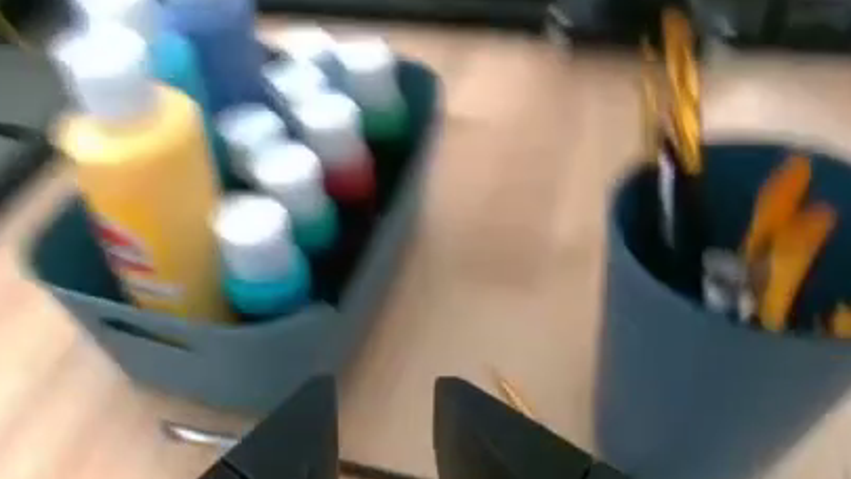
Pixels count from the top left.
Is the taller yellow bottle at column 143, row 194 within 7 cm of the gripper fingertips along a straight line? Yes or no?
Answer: no
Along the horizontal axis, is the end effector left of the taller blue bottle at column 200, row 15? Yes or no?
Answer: no
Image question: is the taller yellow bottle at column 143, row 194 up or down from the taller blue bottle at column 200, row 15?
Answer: down
